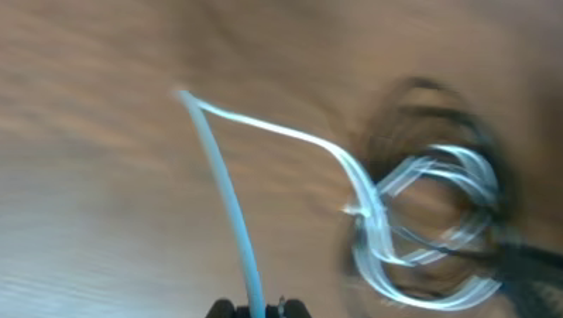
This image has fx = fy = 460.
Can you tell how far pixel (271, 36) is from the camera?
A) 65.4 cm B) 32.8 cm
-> B
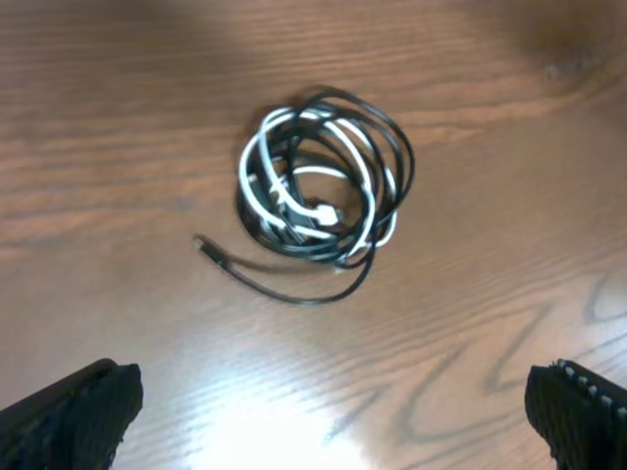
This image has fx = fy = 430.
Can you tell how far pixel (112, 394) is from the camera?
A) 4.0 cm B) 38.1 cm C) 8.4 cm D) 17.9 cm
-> C
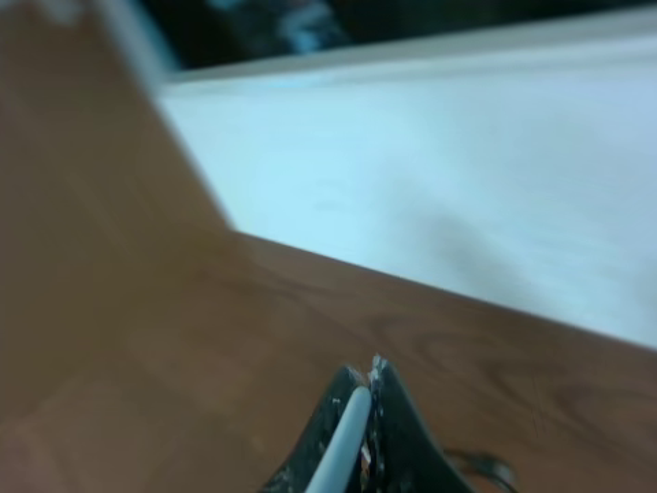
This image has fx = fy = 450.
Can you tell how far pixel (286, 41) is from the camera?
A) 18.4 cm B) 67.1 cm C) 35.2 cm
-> B
